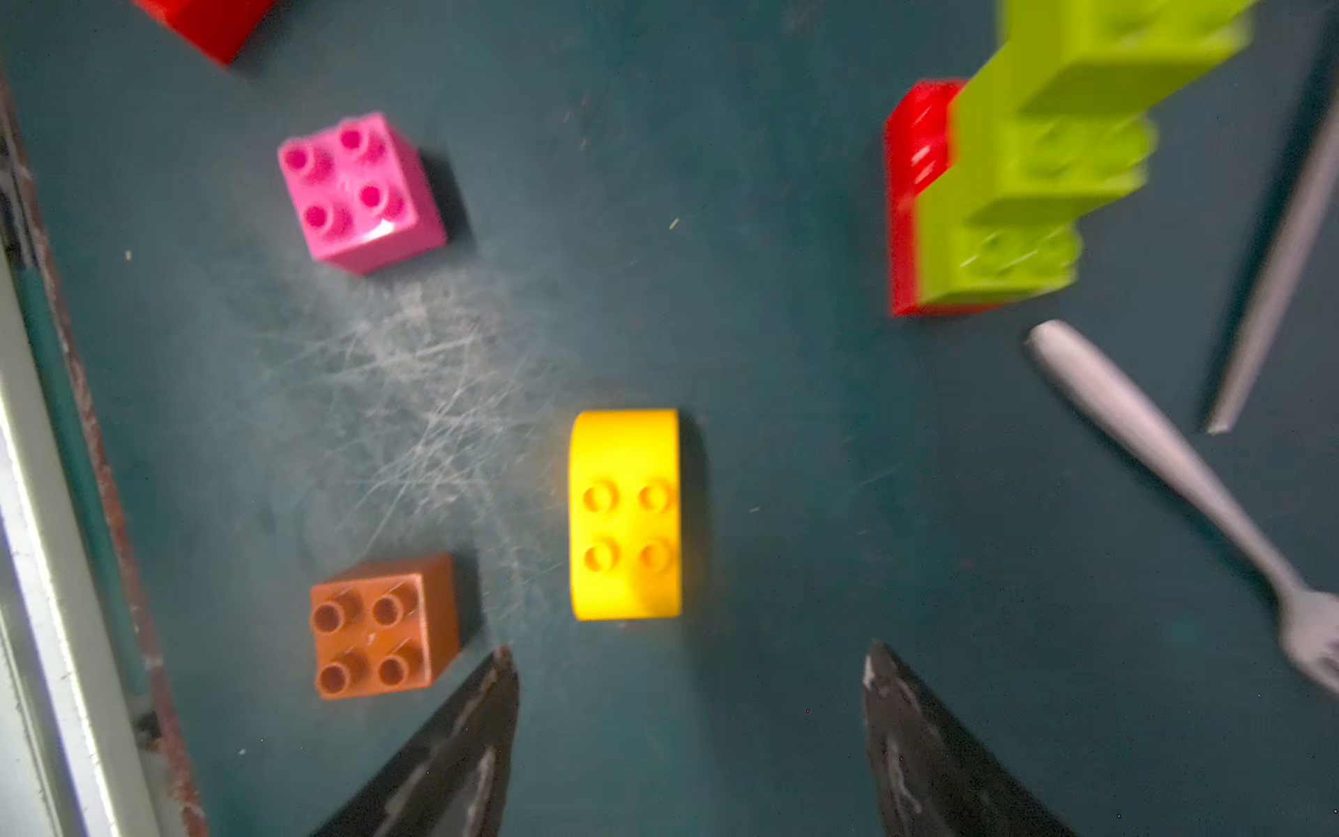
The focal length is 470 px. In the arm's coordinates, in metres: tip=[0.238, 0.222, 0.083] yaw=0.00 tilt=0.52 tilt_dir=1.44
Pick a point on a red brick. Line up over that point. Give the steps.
Red brick: pixel (904, 217)
Going straight down, the gripper lands at: (670, 598)
Error right in the picture ≈ 0.077 m
Error up in the picture ≈ 0.114 m
Picture right, in the arm's axes = (cos(yaw), sin(yaw)) = (cos(0.00), sin(0.00)) = (1.000, 0.000)
Picture up, in the arm's axes = (-sin(yaw), cos(yaw)) = (0.000, 1.000)
Move = error right × picture right + error up × picture up = 0.077 × (1.000, 0.000) + 0.114 × (0.000, 1.000) = (0.077, 0.114) m
Goal = tip + move = (0.238, 0.222) + (0.077, 0.114) = (0.315, 0.336) m
Distance to move = √(0.077² + 0.114²) = 0.138 m
Lined up already (within 0.02 m)? 0.138 ≥ 0.02, so no
